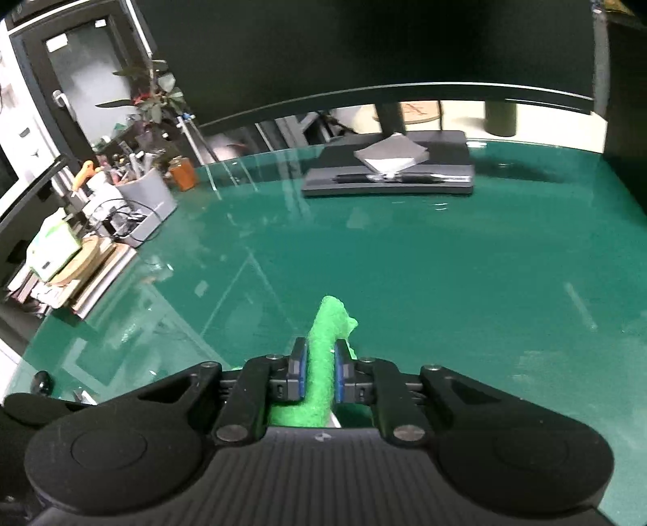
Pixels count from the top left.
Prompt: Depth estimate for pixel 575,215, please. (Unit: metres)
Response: Approximately 0.225 m.

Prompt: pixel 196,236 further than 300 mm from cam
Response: Yes.

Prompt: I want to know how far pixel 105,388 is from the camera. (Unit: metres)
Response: Approximately 0.237 m.

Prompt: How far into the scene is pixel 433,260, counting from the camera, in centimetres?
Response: Approximately 24.1 cm.

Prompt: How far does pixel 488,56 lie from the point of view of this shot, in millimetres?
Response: Approximately 190 mm.

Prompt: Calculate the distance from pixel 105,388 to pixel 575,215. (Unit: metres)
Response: Approximately 0.515 m.

